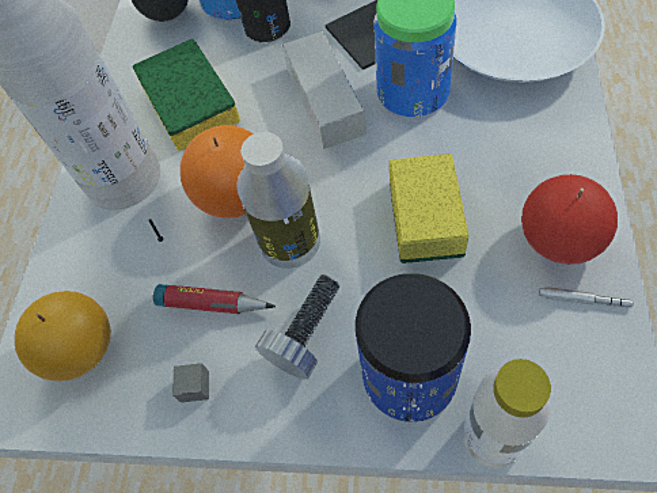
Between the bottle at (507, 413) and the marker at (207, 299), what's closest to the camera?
It looks like the bottle is nearer.
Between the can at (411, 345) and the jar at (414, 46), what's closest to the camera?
It looks like the can is nearer.
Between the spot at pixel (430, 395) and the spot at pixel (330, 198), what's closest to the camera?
It looks like the spot at pixel (430, 395) is nearer.
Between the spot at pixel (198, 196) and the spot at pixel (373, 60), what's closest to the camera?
It looks like the spot at pixel (198, 196) is nearer.
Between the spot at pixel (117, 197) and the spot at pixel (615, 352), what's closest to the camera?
It looks like the spot at pixel (615, 352) is nearer.
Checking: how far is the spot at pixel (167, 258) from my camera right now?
Around 56.8 cm.
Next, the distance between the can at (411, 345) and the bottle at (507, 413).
approx 6.8 cm
